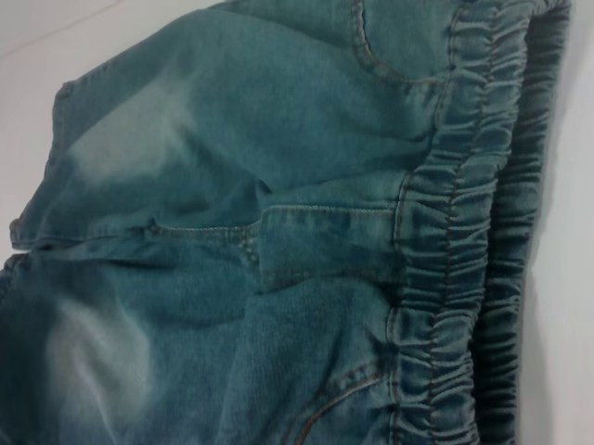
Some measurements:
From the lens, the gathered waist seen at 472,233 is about 25.7 centimetres away.
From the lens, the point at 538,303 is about 24.8 centimetres away.
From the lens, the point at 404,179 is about 27.6 centimetres away.
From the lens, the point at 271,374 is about 29.8 centimetres away.
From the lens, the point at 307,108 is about 33.4 centimetres away.
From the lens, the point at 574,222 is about 24.8 centimetres away.
